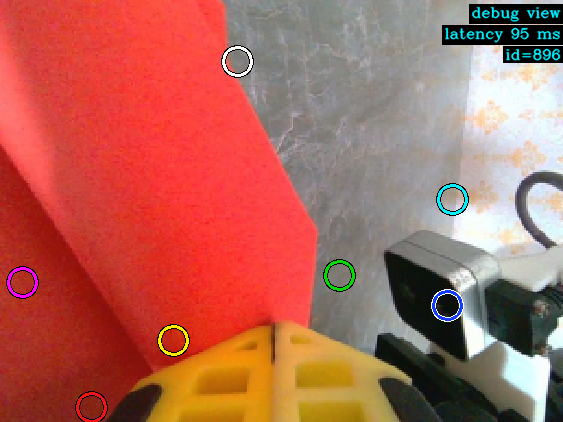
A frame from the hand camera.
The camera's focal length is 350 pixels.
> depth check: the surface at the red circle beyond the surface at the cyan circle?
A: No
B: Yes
A
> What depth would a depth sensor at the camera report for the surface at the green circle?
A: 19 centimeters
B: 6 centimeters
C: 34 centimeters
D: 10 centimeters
A
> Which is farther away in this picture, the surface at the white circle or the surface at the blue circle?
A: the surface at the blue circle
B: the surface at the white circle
A
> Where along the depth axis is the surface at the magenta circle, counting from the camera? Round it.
6 centimeters
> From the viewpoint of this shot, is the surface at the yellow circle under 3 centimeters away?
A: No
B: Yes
A
